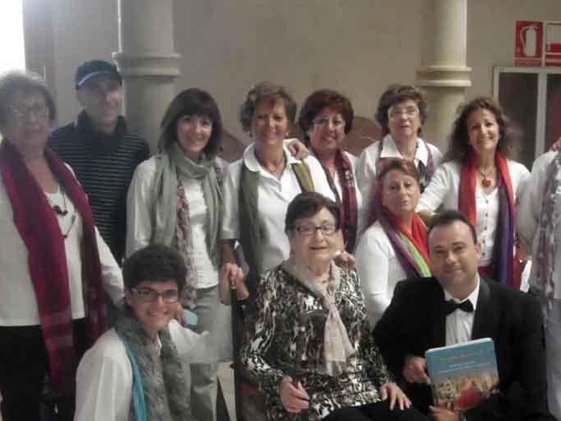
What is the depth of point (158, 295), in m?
2.494
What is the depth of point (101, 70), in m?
3.521
